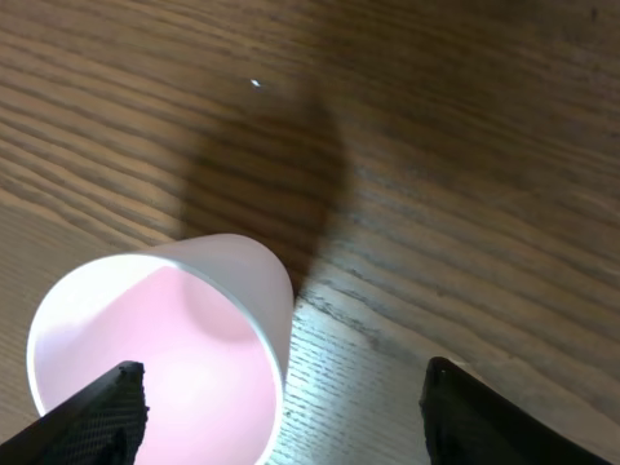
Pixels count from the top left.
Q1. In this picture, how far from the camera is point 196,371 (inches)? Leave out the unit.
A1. 6.7

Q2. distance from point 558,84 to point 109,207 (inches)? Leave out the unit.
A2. 7.9

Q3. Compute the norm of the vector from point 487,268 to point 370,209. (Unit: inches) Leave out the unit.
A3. 2.1

